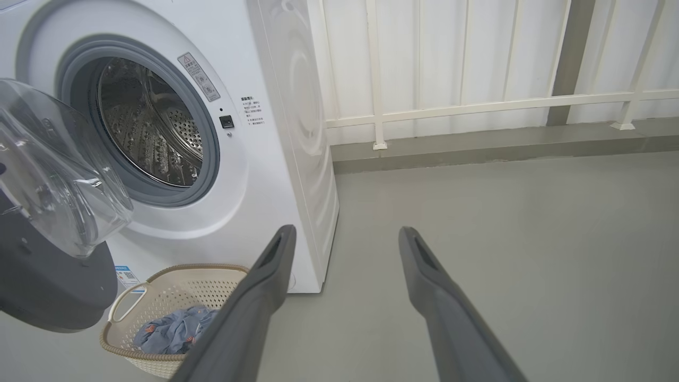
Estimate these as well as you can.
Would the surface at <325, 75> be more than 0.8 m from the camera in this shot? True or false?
True

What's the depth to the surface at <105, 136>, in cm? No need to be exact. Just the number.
55

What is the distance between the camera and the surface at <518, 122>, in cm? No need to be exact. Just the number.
126

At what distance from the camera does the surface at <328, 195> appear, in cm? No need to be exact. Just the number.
79

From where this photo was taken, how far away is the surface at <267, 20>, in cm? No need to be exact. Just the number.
41

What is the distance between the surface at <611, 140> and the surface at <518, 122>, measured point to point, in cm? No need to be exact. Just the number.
36

